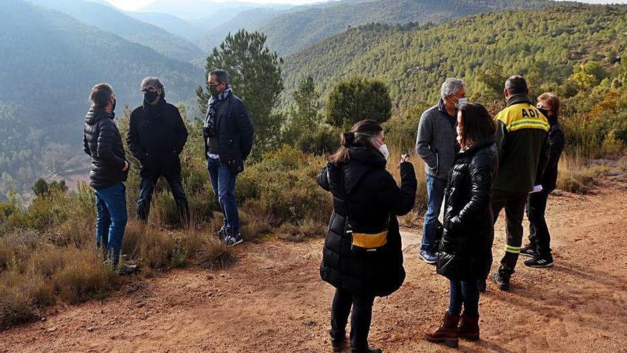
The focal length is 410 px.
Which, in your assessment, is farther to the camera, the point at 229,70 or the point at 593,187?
the point at 229,70

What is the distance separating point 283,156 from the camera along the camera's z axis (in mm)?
8609

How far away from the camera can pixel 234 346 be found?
2.96 metres

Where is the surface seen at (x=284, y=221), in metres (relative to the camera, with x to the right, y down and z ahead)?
(-0.39, 0.61, 5.56)

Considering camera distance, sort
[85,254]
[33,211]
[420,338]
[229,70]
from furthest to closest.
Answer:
[229,70], [33,211], [85,254], [420,338]

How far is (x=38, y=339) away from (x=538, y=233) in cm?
462

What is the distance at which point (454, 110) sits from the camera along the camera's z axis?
390 cm

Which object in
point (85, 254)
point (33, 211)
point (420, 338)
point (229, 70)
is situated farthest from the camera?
point (229, 70)

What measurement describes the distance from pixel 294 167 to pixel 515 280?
484cm

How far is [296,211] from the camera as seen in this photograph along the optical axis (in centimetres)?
570

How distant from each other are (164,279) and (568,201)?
613 centimetres

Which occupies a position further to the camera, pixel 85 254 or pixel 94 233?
pixel 94 233

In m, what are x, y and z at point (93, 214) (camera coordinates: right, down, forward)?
(-2.82, 0.48, 5.22)

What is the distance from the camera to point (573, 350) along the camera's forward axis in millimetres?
2895

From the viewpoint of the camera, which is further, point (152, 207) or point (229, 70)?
point (229, 70)

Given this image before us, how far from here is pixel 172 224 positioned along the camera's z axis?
17.5 ft

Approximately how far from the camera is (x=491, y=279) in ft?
13.1

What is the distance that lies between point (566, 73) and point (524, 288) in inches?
1506

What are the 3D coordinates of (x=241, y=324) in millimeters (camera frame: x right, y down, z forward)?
(-573, 1180, 3256)

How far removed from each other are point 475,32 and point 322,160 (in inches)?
2710

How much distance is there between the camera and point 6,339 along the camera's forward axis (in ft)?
10.1

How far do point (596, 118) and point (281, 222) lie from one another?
8969 millimetres

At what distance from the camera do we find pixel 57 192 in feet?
20.0
